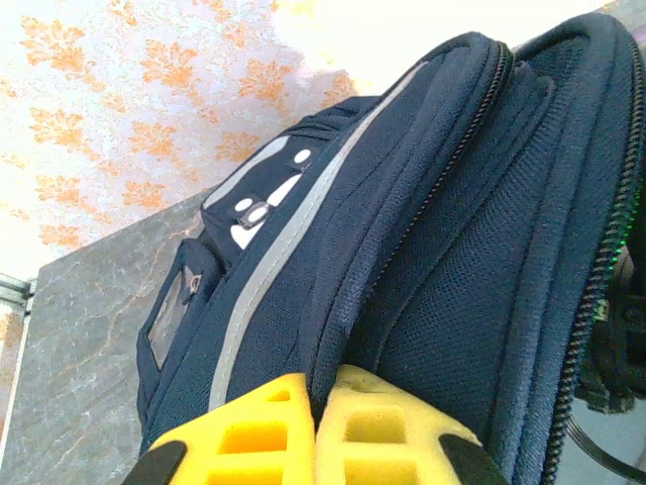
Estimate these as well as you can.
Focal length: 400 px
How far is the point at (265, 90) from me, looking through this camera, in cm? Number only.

42.7

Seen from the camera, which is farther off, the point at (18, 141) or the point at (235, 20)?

point at (18, 141)

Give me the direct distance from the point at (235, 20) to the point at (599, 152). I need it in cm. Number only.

36.5

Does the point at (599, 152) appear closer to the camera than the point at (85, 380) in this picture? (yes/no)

yes

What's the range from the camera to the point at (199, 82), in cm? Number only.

40.4

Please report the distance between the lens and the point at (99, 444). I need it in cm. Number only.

41.4

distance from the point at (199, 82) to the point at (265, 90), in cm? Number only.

6.9

